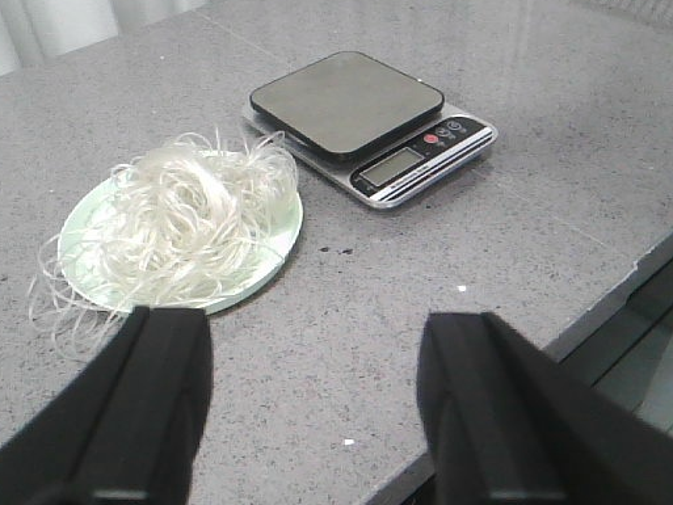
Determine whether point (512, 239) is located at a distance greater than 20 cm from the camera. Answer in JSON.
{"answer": true}
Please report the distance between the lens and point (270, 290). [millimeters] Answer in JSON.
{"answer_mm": 459}
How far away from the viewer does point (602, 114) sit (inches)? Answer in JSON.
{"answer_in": 23.5}
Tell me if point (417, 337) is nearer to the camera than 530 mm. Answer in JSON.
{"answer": true}
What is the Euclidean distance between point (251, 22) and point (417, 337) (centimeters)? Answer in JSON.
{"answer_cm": 52.7}
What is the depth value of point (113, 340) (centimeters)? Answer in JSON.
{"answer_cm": 10.1}
